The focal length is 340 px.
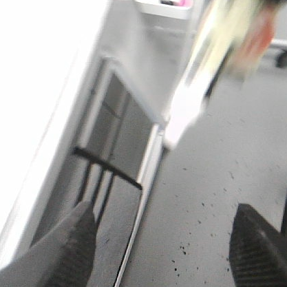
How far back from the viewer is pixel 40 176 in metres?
0.323

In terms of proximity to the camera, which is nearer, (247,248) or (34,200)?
(247,248)

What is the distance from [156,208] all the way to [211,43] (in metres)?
1.012

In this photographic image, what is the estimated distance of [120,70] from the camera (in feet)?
1.624

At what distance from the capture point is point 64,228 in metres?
0.093

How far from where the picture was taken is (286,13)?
1.202 metres

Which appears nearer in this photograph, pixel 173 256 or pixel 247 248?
pixel 247 248

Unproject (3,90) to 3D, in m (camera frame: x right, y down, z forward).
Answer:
(-0.120, -0.046, 0.301)

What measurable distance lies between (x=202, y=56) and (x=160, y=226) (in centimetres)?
100.2

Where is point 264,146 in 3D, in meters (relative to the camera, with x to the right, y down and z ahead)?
(0.392, 0.009, 1.080)

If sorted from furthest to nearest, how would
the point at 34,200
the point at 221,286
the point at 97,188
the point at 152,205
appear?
the point at 152,205
the point at 221,286
the point at 97,188
the point at 34,200

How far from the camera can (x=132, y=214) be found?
66.5 centimetres

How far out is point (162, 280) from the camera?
40.70 inches

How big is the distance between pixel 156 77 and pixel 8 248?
0.414 meters

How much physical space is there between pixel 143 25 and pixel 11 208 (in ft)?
1.182

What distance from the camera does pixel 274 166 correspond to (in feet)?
3.450

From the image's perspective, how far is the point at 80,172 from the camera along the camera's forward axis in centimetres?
45.0
